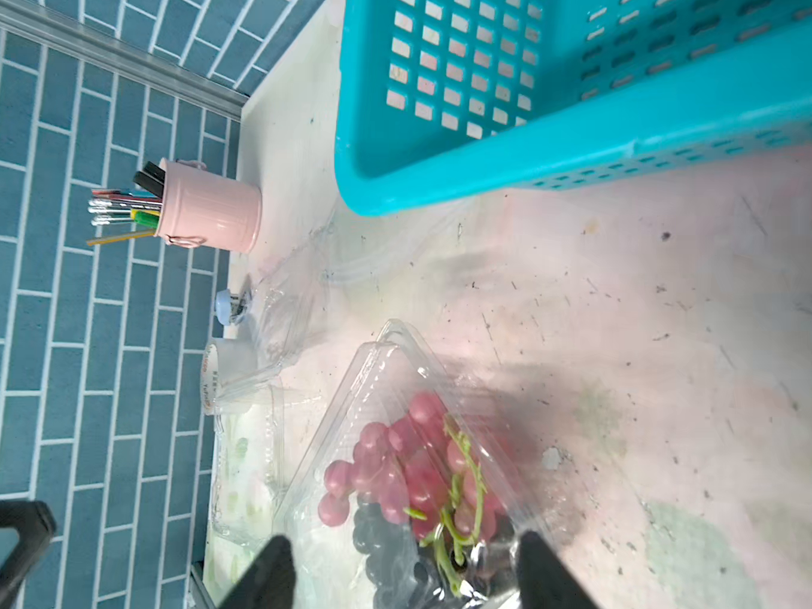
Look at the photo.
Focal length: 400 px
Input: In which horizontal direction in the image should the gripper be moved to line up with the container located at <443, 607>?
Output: Right.
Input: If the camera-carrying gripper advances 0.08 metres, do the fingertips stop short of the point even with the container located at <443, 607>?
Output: No.
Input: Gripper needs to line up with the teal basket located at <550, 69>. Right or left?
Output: Right.
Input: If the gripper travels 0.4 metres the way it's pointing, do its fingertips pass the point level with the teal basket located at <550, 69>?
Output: Yes.
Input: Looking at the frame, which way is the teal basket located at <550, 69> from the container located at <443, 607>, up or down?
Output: Up.
